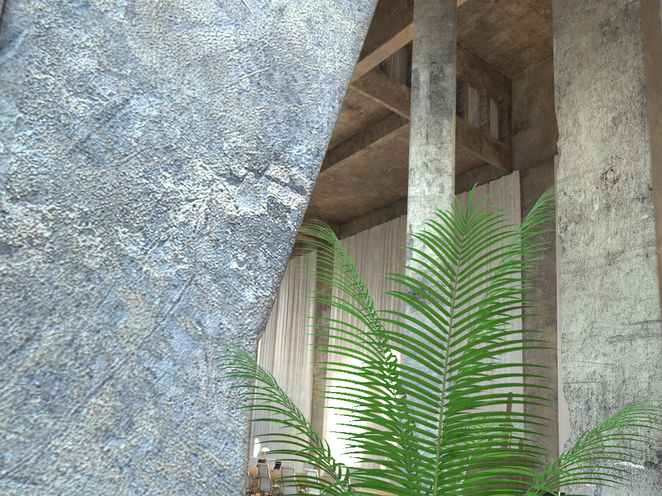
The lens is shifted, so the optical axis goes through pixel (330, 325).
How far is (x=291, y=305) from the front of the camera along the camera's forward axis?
22.2m

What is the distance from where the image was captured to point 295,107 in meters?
1.53

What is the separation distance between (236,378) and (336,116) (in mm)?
814

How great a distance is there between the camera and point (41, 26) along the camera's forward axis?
1.15 m

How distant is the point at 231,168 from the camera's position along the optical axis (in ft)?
4.53

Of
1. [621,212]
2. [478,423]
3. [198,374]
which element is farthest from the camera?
[621,212]

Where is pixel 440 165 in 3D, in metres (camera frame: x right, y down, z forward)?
(0.78, -1.14, 4.07)

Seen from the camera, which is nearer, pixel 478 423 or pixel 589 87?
pixel 478 423

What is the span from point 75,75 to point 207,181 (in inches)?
13.3

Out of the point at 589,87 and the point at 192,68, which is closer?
the point at 192,68

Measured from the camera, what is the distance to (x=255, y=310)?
4.50 ft

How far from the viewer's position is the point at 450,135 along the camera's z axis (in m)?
4.11

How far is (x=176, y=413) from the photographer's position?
1.22m

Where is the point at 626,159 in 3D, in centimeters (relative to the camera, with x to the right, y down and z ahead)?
(188, -105, 362)

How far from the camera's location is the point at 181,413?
1224 millimetres

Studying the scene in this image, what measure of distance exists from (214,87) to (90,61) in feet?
0.95

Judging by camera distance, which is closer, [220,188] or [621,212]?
[220,188]

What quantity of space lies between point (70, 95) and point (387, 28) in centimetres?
565

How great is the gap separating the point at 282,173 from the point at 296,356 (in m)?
20.0

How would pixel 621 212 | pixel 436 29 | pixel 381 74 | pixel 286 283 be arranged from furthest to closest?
pixel 286 283 → pixel 381 74 → pixel 436 29 → pixel 621 212

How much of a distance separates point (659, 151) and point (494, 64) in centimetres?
1299

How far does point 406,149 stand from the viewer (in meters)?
15.2

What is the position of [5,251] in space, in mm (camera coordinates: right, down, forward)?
(-606, -136, 1057)
